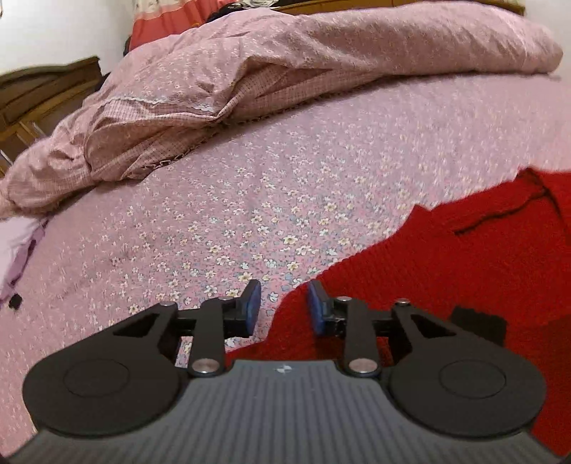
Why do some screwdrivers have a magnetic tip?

The magnetic tip holds steel screws in place so they don't fall off while being driven.

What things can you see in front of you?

A bed with pink floral bedding, red fabric, and a black gripper

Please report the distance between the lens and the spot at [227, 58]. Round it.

43 centimeters

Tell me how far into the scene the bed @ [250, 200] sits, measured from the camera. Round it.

28 centimeters

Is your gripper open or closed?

Your gripper is open, with its two jaws spread apart.

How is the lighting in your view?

Soft and fairly even

